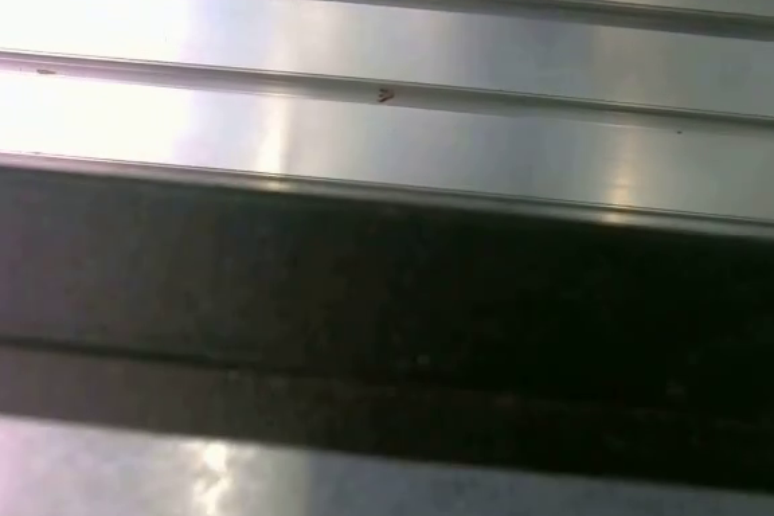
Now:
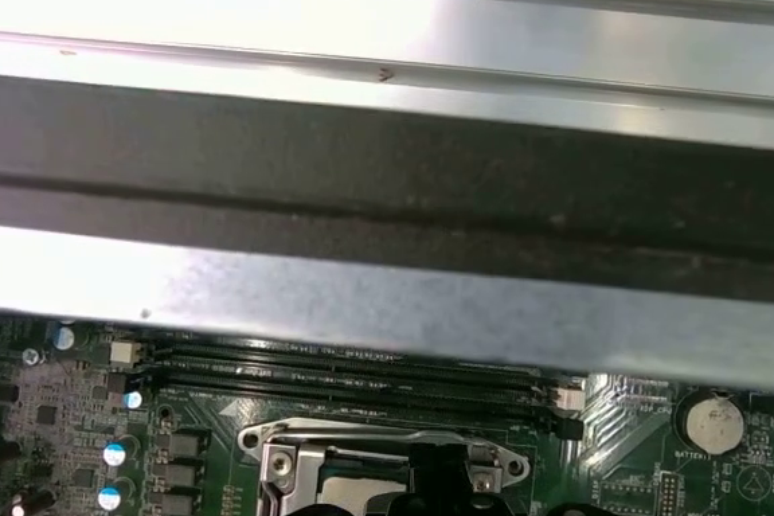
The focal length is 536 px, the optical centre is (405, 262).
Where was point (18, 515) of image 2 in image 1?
out of view
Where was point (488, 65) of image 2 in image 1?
[493, 85]
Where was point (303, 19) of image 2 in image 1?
[294, 36]
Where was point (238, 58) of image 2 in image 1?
[225, 77]
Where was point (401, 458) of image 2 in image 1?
out of view
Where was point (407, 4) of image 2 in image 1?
[406, 20]
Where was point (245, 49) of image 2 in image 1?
[232, 67]
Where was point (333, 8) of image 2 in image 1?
[327, 24]
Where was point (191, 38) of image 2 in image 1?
[174, 55]
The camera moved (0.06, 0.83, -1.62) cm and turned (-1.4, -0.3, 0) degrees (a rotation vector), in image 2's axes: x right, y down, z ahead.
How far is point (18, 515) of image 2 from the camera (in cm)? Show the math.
Same point in image 1: out of view, so can't triangulate
Depth ≈ 17.6 cm
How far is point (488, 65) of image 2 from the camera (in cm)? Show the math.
Same point in image 1: (493, 85)
Lens distortion: small
Corrected for the turn = (493, 85) rotated by (1.4, 0.3, 0) degrees = (497, 70)
Disparity in x = 497 - 488 = 9 px, too small to triangulate
Depth ≈ 21.9 cm
